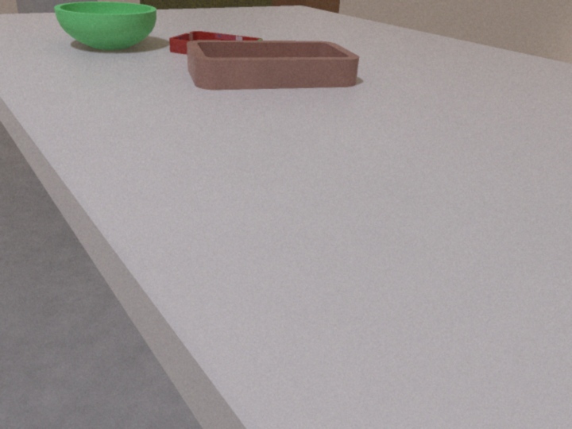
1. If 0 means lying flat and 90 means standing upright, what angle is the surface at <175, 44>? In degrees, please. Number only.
89
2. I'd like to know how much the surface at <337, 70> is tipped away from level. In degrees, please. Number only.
90
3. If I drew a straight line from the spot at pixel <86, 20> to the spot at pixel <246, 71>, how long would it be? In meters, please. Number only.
0.17
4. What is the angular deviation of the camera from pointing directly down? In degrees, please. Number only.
61
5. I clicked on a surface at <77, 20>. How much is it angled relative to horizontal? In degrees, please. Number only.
85
